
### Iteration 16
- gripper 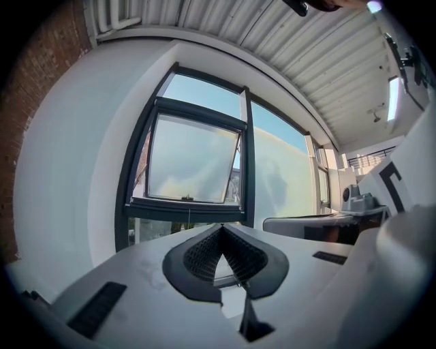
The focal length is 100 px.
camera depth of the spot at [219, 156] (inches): 40.5
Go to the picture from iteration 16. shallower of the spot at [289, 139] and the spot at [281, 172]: spot at [281, 172]
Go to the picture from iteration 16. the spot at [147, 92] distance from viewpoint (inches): 21.9

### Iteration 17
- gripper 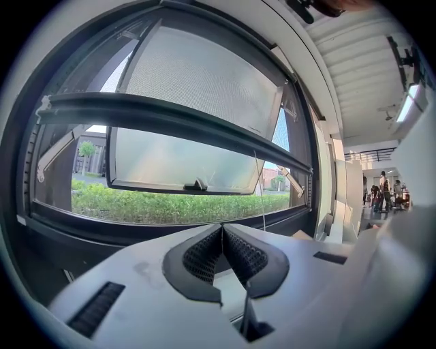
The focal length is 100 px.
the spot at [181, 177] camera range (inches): 18.5
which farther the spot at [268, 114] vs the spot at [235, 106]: spot at [268, 114]
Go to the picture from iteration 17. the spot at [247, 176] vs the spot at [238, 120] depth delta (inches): 5.7
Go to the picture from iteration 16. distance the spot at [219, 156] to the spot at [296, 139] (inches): 57.2
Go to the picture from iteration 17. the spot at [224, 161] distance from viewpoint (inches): 21.6
